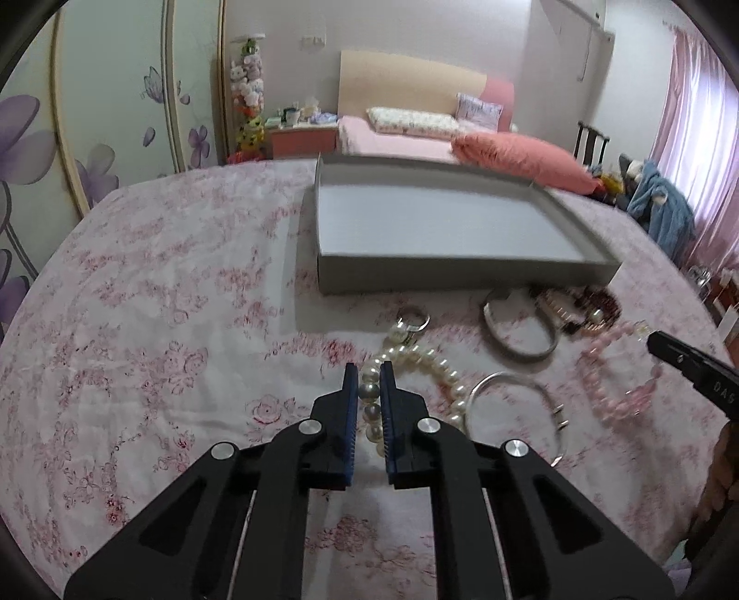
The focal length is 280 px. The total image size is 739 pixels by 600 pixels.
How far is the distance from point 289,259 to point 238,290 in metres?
0.050

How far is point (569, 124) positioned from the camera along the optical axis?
2005 mm

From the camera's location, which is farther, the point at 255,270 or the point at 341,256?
the point at 255,270

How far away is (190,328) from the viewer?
166mm

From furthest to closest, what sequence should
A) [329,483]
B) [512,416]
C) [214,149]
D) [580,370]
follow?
[214,149]
[580,370]
[512,416]
[329,483]

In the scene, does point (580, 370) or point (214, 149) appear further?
point (214, 149)

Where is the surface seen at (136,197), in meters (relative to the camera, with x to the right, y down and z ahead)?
(-0.352, -0.156, 0.302)

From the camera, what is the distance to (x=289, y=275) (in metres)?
0.209

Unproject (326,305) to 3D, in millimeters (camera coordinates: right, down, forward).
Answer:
(-29, 4, 193)

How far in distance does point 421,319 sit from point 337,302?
0.059m

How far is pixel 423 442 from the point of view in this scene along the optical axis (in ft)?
0.223

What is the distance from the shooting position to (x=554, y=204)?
1.087 ft

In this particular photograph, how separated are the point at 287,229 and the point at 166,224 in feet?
0.490

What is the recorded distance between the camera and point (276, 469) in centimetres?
5.4

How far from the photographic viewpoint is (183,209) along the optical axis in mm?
272

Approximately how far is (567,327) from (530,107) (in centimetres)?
284.8

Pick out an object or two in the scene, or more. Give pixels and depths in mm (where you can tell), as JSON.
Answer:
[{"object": "cloth-covered table", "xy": [162, 323], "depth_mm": 164}, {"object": "white pearl bracelet", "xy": [430, 365]}, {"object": "grey shallow tray", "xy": [462, 270], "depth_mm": 198}, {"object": "small ring", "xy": [412, 319]}, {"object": "pink bead bracelet", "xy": [619, 369]}]

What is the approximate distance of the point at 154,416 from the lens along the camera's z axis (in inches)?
4.71
